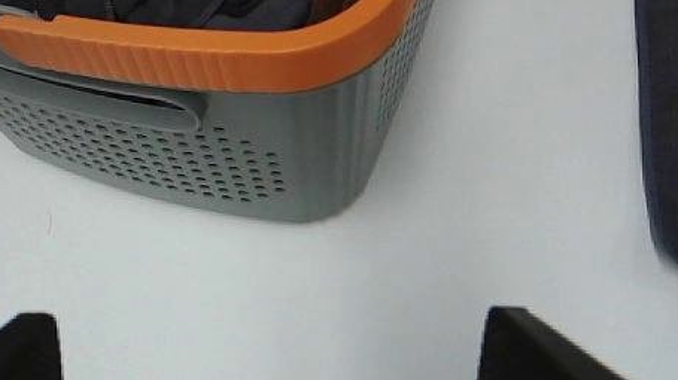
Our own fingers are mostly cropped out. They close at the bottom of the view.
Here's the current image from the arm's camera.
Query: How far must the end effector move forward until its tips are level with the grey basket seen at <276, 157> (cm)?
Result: 20.7 centimetres.
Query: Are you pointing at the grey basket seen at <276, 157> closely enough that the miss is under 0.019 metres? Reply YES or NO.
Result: NO
